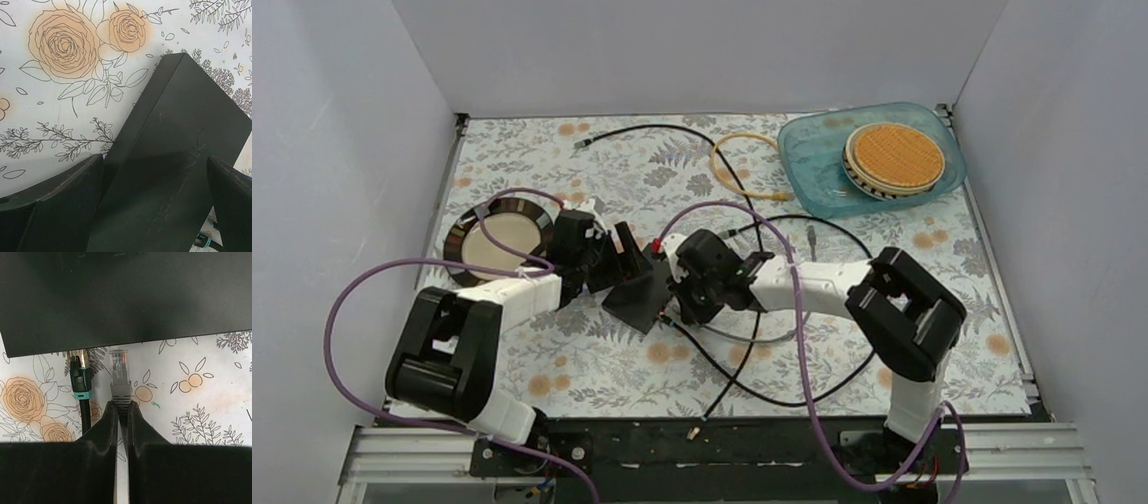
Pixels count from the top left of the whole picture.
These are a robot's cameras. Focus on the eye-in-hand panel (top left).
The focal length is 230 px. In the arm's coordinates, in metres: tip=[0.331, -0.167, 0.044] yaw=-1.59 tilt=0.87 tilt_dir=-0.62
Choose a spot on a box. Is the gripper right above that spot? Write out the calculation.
Box: at (172, 160)
Going straight down, the gripper lands at: (154, 160)
Offset right in the picture ≈ 0.012 m
Offset up in the picture ≈ -0.001 m
Picture right, in the arm's axes = (cos(yaw), sin(yaw)) = (cos(-1.59), sin(-1.59)) = (-0.019, -1.000)
Picture up, in the arm's axes = (-sin(yaw), cos(yaw)) = (1.000, -0.019)
Move = offset right × picture right + offset up × picture up = 0.012 × (-0.019, -1.000) + (-0.001) × (1.000, -0.019) = (-0.001, -0.012) m
New position = tip + move = (0.331, -0.167) + (-0.001, -0.012) = (0.330, -0.179) m
Distance to move = √((-0.001)² + (-0.012)²) = 0.012 m
Lined up (within 0.02 m)? 0.012 < 0.02, so yes
